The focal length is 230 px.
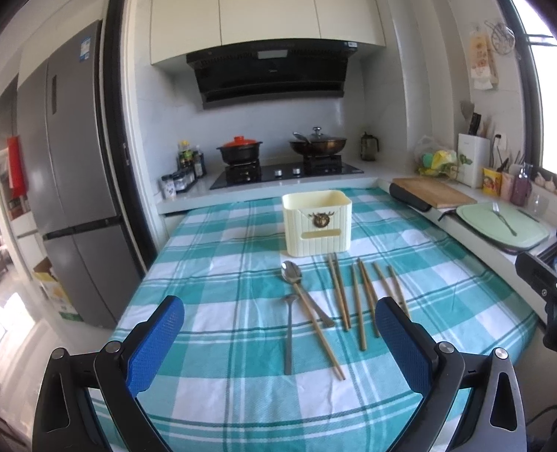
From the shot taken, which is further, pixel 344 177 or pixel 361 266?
pixel 344 177

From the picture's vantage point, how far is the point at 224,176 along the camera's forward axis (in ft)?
4.131

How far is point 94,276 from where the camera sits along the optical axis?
1.007 meters

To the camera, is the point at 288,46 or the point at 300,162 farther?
the point at 300,162

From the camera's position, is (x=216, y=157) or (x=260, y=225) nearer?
(x=260, y=225)

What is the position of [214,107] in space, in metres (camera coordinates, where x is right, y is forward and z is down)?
(-0.411, 1.310, -0.773)

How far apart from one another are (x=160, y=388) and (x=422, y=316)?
0.452 meters

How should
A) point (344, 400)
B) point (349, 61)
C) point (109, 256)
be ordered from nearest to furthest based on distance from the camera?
point (344, 400), point (109, 256), point (349, 61)

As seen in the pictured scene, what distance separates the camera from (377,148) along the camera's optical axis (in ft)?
4.345

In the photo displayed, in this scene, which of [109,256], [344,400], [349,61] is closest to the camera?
[344,400]

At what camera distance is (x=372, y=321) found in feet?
1.127

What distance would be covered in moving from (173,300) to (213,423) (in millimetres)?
239

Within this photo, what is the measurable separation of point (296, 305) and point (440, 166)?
958mm

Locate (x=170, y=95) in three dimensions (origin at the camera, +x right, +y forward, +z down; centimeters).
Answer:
(-66.2, 112.6, -81.0)

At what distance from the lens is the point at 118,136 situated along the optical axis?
0.727 m

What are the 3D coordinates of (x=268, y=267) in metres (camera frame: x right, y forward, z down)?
(-0.024, 0.531, 0.098)

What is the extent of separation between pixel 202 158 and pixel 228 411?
1411 millimetres

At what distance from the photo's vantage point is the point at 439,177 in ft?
2.953

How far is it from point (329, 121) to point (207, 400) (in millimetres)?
1565

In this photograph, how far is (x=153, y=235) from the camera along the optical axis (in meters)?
0.929

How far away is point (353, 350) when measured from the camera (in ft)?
0.977

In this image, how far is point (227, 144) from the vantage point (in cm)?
113.7

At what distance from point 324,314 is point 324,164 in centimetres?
94.6
